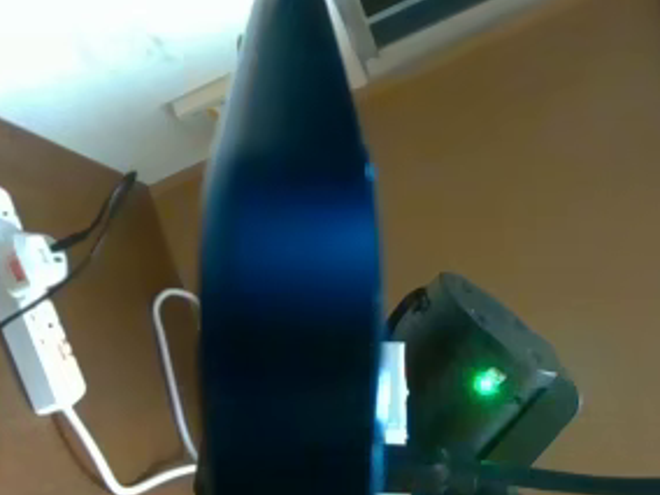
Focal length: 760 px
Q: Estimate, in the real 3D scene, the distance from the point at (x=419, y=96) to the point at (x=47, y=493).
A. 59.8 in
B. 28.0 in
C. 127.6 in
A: B
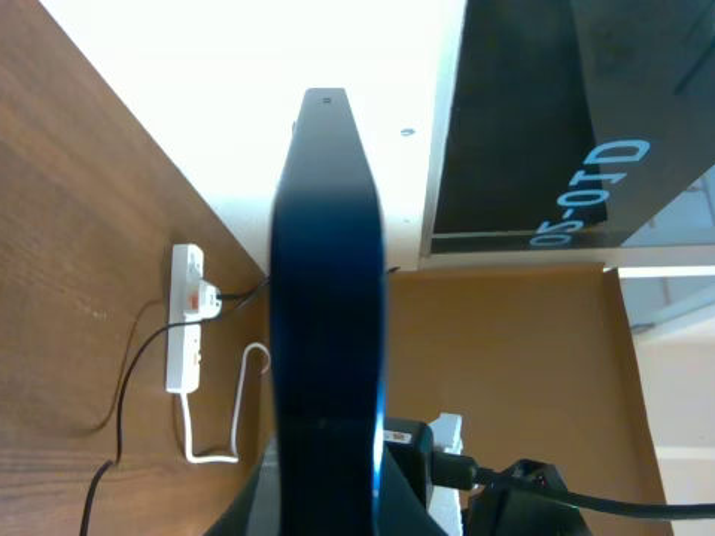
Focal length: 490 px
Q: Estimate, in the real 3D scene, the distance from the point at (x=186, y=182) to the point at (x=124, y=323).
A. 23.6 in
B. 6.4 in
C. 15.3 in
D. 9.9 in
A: D
